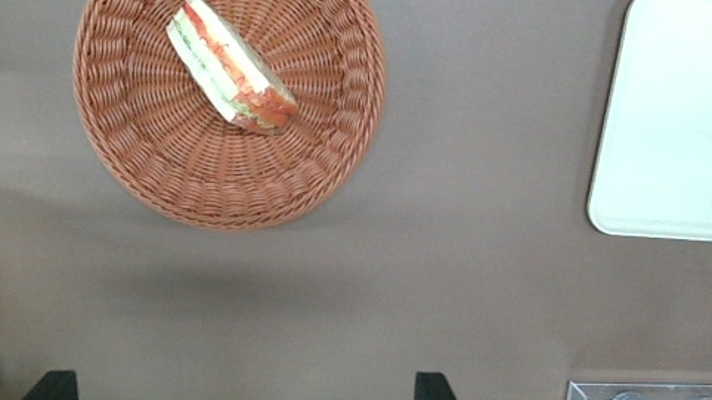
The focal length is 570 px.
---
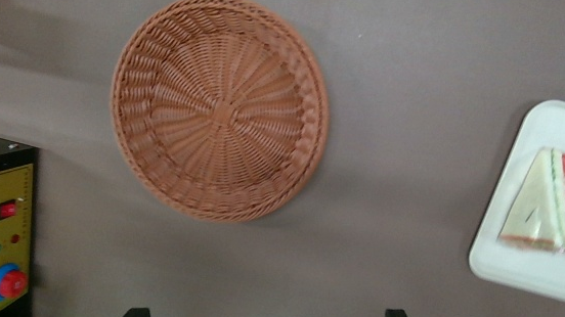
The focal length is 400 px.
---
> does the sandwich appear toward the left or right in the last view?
right
